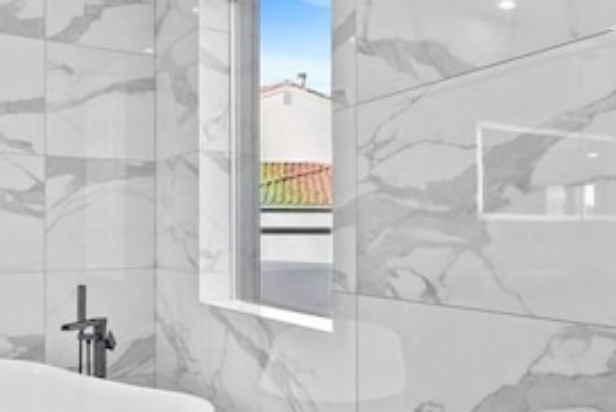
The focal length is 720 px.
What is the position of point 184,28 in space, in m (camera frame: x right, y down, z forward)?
(-0.54, -0.79, 3.31)

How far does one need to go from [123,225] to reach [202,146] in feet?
2.40

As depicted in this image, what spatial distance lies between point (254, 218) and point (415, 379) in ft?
4.76

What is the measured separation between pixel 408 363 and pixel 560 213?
61 centimetres

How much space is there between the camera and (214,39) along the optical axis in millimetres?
3150

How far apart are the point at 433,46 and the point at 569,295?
70 centimetres

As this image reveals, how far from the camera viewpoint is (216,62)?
315cm

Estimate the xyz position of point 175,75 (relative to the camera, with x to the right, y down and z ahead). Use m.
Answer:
(-0.60, -0.60, 3.41)

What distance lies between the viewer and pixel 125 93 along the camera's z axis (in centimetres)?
362

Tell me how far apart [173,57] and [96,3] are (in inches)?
19.2

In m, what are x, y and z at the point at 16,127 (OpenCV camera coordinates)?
(-1.30, -0.35, 3.38)

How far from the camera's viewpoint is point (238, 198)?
315 cm

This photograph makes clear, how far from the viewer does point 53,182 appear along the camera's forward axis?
136 inches

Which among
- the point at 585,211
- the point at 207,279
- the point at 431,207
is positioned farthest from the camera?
the point at 207,279

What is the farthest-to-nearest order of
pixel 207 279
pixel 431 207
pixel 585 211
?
1. pixel 207 279
2. pixel 431 207
3. pixel 585 211

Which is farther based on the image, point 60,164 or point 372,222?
point 60,164

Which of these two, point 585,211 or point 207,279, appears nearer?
point 585,211

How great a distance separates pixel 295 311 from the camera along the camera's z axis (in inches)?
106

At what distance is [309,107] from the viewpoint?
2702 millimetres

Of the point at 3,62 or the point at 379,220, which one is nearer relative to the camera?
the point at 379,220

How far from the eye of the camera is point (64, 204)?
3.47 metres

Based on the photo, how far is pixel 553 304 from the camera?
138 cm

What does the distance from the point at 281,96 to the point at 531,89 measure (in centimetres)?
155
